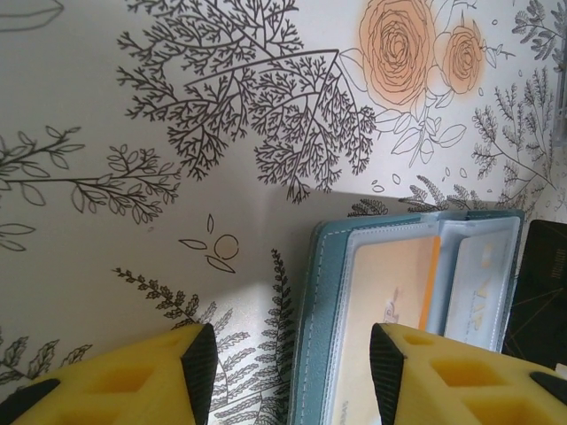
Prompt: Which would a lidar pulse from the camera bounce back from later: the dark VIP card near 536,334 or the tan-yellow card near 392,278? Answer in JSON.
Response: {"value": "the dark VIP card"}

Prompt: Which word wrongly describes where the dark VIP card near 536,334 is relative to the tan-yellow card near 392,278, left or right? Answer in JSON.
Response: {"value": "left"}

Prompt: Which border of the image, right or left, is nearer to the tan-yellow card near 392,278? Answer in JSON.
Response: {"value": "right"}

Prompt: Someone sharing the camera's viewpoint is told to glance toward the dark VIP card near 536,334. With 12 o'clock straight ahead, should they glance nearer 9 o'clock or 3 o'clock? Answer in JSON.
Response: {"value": "3 o'clock"}

